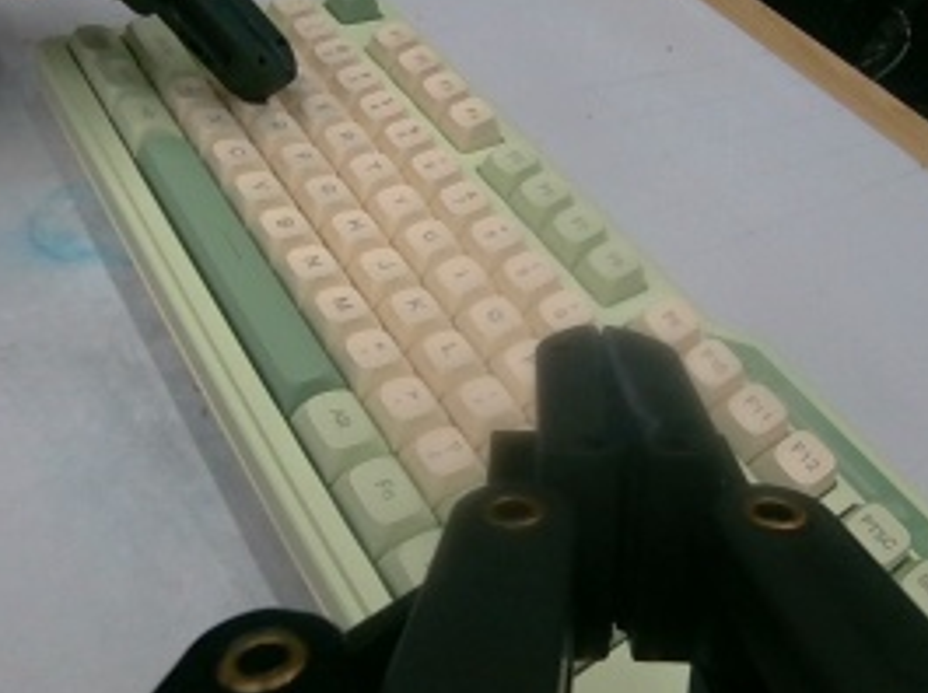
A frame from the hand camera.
| breadth of the dark green space bar (metres) | 0.018 |
| deeper object, the keyboard vs the dark green space bar | keyboard |
| the dark green space bar at pixel (295, 365) → the keyboard at pixel (365, 239) length (metres) | 0.053 |
